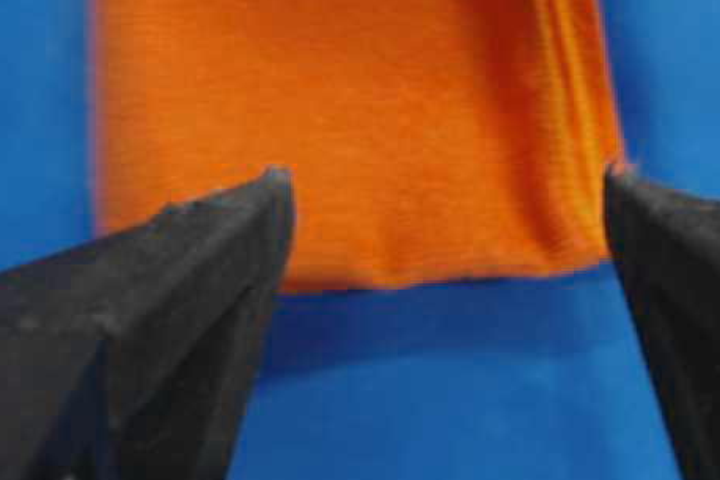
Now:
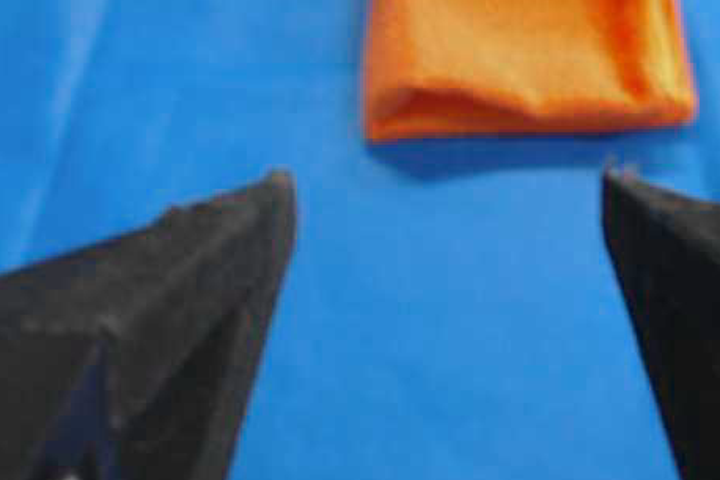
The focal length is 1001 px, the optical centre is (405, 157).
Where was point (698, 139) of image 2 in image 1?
hidden
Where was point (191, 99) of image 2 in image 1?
out of view
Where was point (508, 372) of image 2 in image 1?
out of view
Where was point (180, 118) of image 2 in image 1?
out of view
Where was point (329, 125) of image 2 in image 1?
hidden
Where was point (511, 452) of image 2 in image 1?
out of view
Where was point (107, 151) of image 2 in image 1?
out of view
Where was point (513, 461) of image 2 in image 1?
out of view
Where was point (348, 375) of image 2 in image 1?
out of view
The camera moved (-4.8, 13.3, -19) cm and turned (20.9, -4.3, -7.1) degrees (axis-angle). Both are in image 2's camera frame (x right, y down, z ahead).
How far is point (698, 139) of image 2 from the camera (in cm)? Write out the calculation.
In image 1: hidden, so can't triangulate
Depth ≈ 41.8 cm
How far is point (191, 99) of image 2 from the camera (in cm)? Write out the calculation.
In image 1: out of view, so can't triangulate
Depth ≈ 45.6 cm
